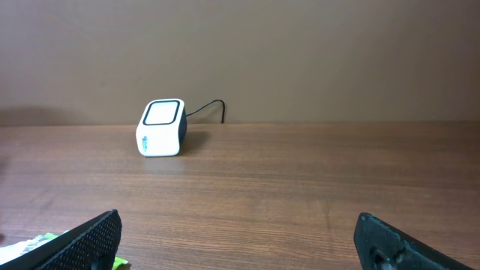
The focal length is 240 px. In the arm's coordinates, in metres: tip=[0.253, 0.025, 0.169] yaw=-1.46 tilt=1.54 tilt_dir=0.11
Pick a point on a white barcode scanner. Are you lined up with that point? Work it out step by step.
White barcode scanner: pixel (160, 128)
Spot straight below the gripper: below the image
Error right in the image ≈ -0.166 m
Error up in the image ≈ 0.373 m
Image right, in the arm's axes = (cos(yaw), sin(yaw)) = (cos(-1.46), sin(-1.46)) = (0.111, -0.994)
Image up, in the arm's axes = (-sin(yaw), cos(yaw)) = (0.994, 0.111)
Move = error right · image right + error up · image up = -0.166 · (0.111, -0.994) + 0.373 · (0.994, 0.111) = (0.352, 0.206) m
Target = tip + move = (0.253, 0.025) + (0.352, 0.206) = (0.605, 0.231) m
Distance to move = √(0.352² + 0.206²) = 0.408 m
Lined up (within 0.02 m)? 0.408 ≥ 0.02, so no
